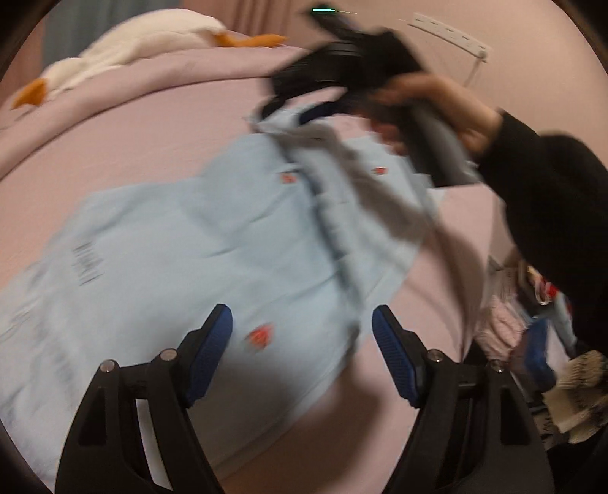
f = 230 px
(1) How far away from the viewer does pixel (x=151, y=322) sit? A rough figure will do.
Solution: Approximately 0.12 metres
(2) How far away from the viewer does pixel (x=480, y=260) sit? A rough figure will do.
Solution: Approximately 0.27 metres
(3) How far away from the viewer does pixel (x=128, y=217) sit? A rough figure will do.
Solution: Approximately 0.15 metres
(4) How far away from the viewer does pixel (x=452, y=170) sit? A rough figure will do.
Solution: Approximately 0.13 metres
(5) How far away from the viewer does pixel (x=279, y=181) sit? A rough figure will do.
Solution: Approximately 0.22 metres
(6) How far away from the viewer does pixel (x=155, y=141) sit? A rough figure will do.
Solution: Approximately 0.24 metres
